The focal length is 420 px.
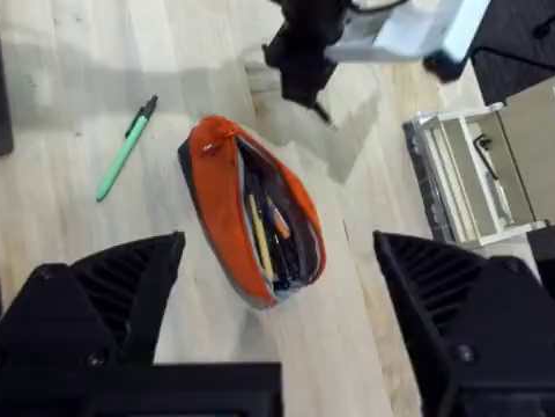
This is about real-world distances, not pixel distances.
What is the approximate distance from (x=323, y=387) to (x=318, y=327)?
0.071 m

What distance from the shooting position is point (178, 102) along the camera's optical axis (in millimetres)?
540

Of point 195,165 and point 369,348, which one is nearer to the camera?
point 195,165

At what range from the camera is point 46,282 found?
0.133 meters

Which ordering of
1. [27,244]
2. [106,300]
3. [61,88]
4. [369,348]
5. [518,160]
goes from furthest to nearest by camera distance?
1. [518,160]
2. [369,348]
3. [61,88]
4. [27,244]
5. [106,300]

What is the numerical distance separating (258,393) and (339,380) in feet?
1.568

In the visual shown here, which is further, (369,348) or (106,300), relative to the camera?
(369,348)

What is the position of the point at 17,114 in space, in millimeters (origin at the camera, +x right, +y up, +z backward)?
(-295, 108, -478)

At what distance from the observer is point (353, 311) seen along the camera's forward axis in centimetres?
55.5

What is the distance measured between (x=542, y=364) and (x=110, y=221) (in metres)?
0.460

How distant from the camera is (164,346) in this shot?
18.74 inches

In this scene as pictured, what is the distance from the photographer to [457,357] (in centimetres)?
10.8

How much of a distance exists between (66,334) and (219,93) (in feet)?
1.587

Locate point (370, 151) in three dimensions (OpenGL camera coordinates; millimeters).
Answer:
(135, 84, -616)

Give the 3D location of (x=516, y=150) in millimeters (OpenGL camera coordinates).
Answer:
(339, 83, -600)

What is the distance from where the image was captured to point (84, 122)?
0.499 metres

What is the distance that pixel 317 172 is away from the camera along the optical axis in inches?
22.90

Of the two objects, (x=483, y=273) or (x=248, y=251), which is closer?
(x=483, y=273)

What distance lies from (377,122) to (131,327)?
0.566 metres

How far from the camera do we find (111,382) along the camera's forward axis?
0.097 m

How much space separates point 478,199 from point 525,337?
1.671 ft

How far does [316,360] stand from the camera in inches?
20.68

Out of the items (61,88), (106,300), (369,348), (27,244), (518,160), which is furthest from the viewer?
(518,160)
